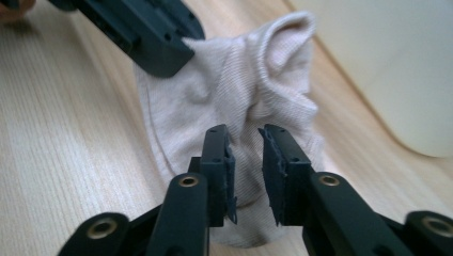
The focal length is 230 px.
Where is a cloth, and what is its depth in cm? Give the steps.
Location: (238, 88)
Opposite edges: (221, 38), (269, 241)
Size in the image = sqrt((269 - 221)^2 + (241 - 38)^2) = 209 px
True size ≈ 8.7 cm
Distance from the camera = focal length * true size / size in the image = 230 * 8.7 / 209 = 9.6 cm
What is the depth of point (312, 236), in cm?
6.4
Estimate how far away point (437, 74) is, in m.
0.104
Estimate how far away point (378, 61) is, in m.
0.129
